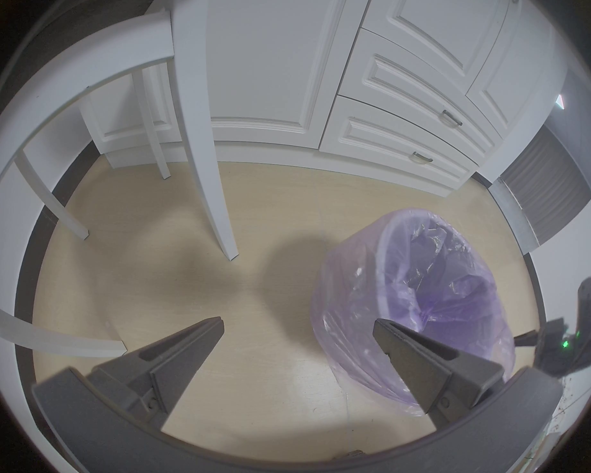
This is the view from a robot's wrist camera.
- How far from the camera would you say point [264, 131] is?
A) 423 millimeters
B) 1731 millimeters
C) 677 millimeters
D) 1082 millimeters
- A)
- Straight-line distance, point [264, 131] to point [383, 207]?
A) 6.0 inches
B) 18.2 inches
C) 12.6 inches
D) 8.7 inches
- B)
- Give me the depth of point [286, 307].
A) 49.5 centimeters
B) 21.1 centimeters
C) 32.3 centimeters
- C)
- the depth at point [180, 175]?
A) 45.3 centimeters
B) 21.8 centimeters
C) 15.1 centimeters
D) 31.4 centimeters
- A)
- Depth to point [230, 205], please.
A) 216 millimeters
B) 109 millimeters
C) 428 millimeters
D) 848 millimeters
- C)
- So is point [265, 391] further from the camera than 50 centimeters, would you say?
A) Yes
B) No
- B)
